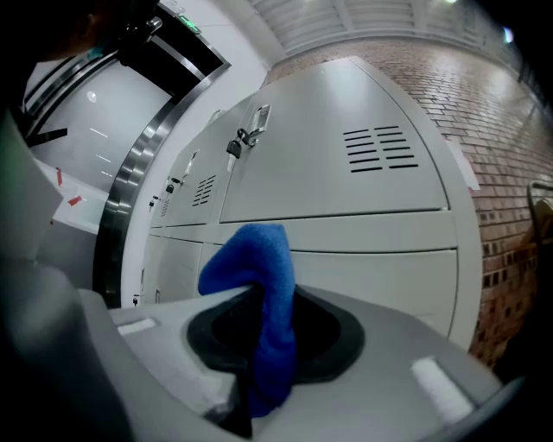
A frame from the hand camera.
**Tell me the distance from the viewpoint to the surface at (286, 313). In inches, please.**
3.2 in

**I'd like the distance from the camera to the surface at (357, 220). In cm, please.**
9.7 cm

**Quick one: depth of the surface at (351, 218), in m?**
0.099 m

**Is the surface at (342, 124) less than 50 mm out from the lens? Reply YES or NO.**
NO

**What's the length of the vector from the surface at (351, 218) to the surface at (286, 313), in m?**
0.089 m

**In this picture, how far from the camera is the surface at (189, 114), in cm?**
62.8 cm

